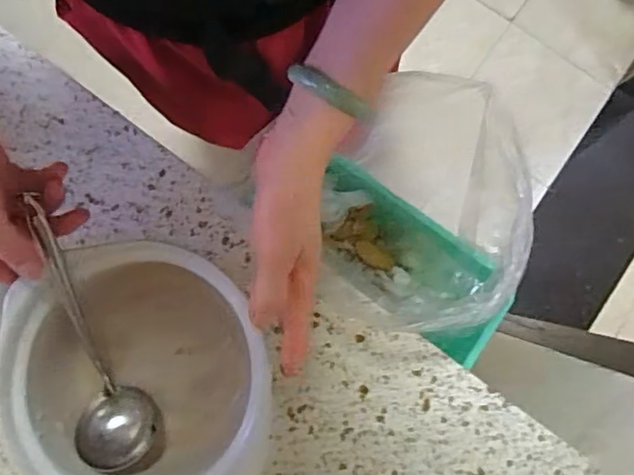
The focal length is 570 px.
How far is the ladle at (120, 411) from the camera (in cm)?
46.7
